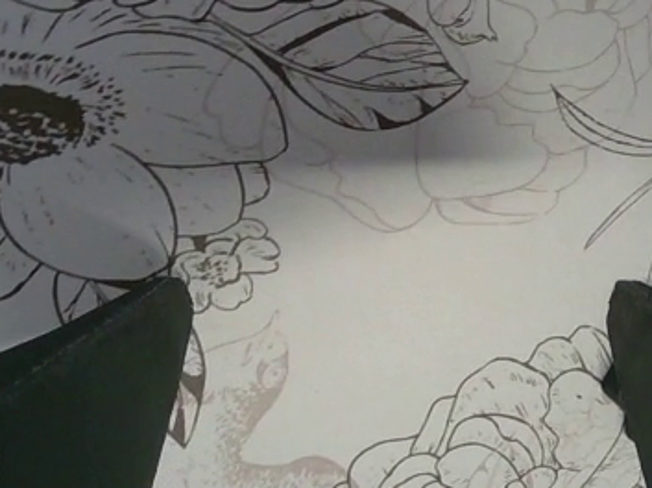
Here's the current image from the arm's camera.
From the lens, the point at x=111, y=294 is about 0.156 m away.
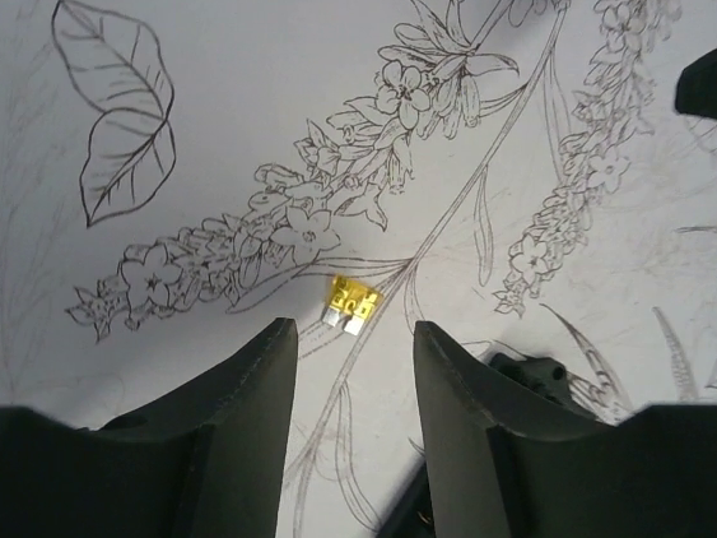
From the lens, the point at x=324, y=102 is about 0.172 m away.
